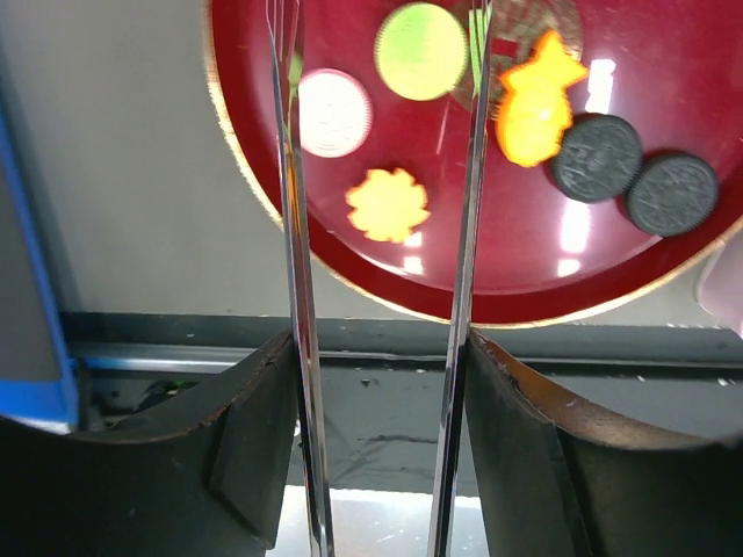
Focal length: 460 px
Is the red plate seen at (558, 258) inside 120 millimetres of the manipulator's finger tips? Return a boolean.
False

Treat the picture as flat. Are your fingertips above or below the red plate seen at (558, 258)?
Below

